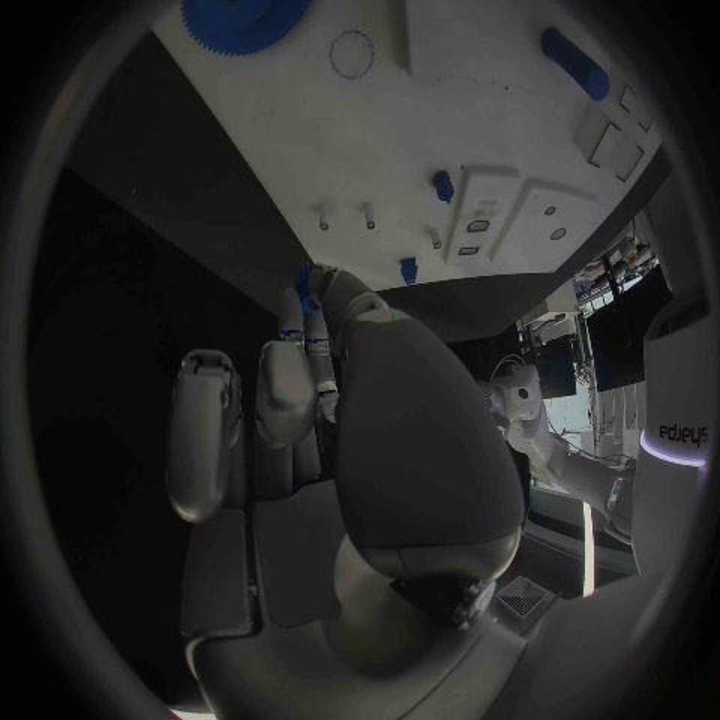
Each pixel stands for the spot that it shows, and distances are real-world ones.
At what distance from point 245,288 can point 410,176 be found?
0.782 feet

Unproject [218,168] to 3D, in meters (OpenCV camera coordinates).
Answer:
(-0.101, -0.112, 0.103)

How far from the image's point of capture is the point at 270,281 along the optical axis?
0.248 m

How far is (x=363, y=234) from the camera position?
191 mm

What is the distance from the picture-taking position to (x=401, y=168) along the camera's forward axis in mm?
126

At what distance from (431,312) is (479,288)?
0.110 metres

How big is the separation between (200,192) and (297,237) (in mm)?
99

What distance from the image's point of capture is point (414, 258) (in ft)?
0.757

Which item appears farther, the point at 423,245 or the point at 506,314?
the point at 506,314

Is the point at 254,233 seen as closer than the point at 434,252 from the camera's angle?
Yes

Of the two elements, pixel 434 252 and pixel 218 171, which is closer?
pixel 218 171

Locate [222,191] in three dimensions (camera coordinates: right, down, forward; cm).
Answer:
(-10.8, -10.9, 12.1)

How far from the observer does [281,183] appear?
12.7cm

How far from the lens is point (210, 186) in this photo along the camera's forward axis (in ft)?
0.373

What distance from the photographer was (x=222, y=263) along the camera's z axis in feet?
0.650

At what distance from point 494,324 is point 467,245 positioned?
39.7 cm

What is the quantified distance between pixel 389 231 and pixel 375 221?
20 mm

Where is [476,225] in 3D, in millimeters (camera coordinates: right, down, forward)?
(122, -107, 166)

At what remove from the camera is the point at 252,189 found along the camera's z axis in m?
0.128

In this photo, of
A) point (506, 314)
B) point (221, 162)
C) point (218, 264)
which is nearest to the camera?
point (221, 162)

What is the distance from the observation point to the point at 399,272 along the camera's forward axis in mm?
258

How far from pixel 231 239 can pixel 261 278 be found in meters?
0.071

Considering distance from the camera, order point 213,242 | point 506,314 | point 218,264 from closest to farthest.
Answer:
point 213,242 → point 218,264 → point 506,314
